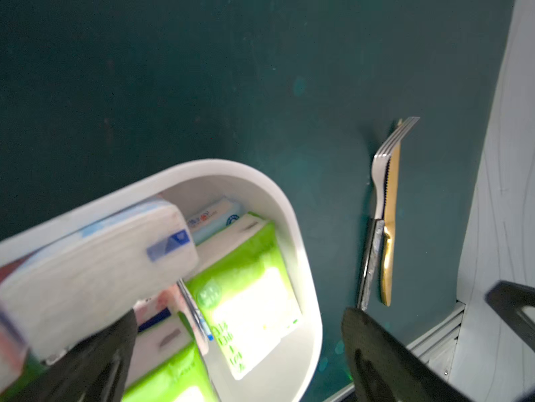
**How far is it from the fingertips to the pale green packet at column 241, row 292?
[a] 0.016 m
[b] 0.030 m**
a

